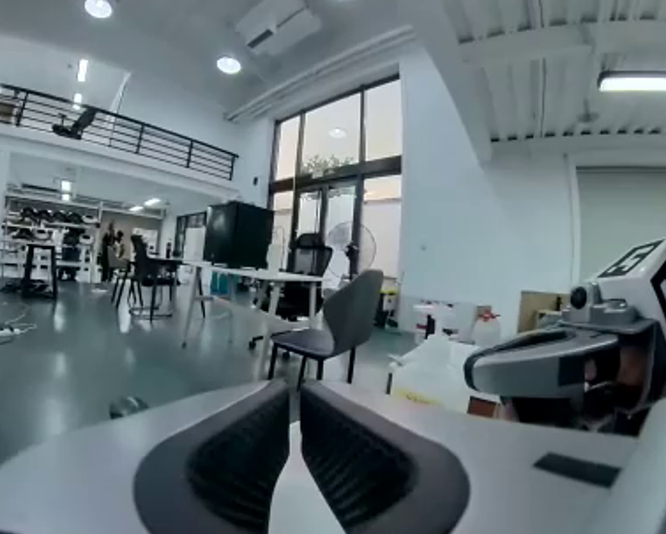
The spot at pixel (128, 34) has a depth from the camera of 342.5 centimeters.
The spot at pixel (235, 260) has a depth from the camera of 177.9 centimeters.
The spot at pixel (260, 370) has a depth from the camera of 148.0 centimeters.
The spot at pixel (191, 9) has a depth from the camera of 333.6 centimeters.
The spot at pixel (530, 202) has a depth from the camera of 305.8 centimeters.
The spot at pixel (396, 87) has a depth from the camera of 442.1 centimeters.
